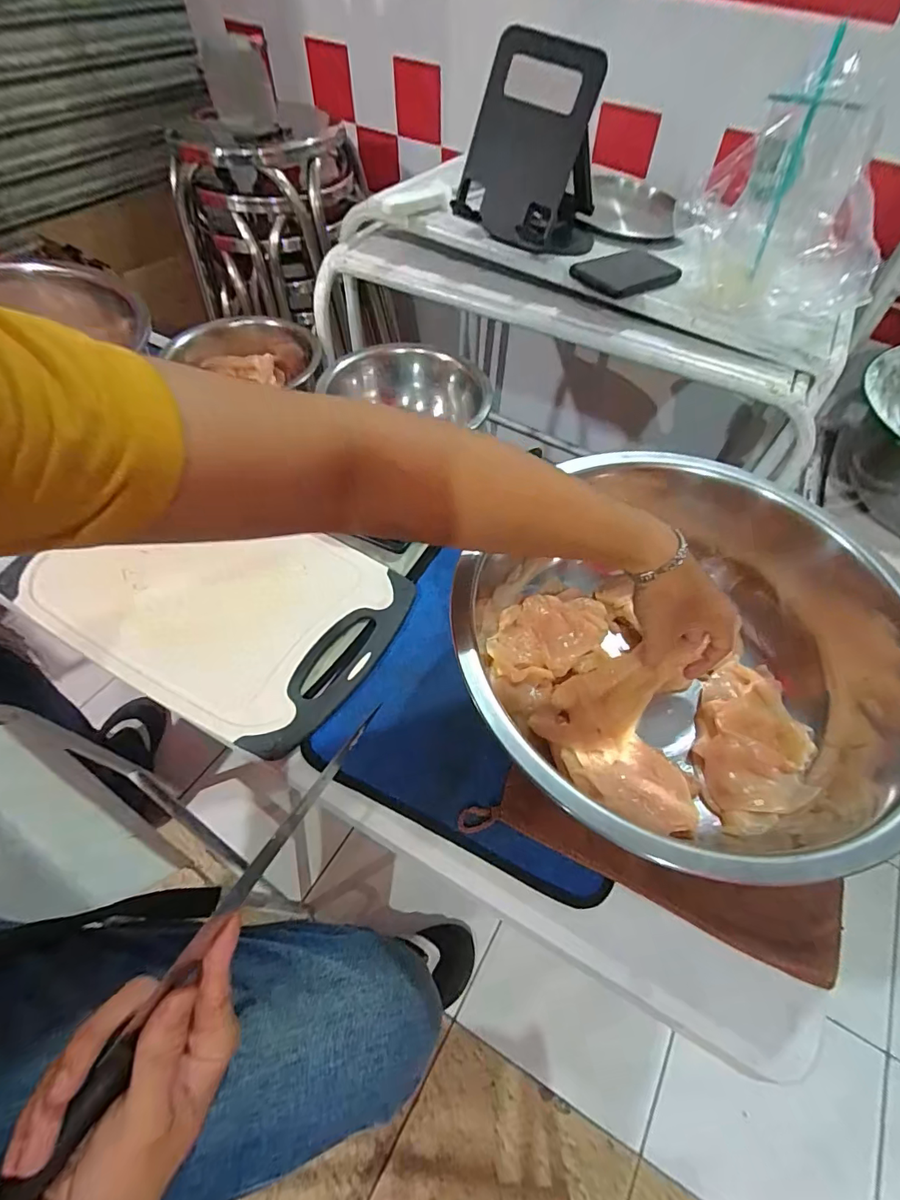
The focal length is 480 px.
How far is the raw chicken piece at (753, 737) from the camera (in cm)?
42.4
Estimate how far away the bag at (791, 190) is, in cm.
49.6
